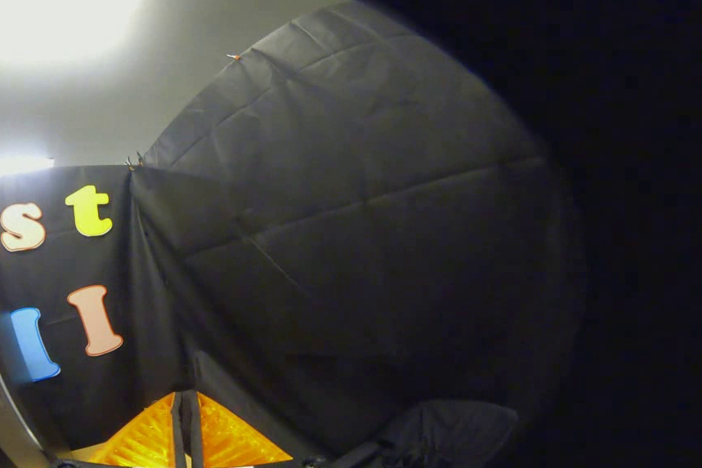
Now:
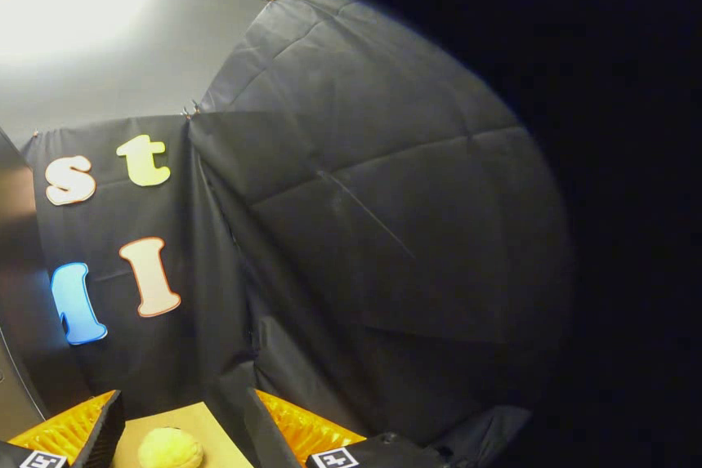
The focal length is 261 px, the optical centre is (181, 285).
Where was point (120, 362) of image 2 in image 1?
[74, 395]
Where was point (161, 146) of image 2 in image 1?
[105, 198]
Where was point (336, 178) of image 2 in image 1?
[253, 240]
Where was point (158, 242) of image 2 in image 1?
[101, 290]
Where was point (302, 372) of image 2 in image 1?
[237, 396]
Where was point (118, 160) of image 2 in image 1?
[66, 209]
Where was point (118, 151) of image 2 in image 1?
[67, 201]
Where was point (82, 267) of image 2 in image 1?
[35, 312]
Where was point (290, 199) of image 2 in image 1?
[217, 255]
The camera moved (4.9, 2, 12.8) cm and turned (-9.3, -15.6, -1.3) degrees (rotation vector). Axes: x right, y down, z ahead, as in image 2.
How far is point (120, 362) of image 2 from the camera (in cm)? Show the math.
In image 1: (74, 395)
Lens distortion: too large to triangulate
Estimated depth: about 89.9 cm
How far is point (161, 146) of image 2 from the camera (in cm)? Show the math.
In image 1: (105, 198)
Lens distortion: too large to triangulate
Estimated depth: about 103.3 cm
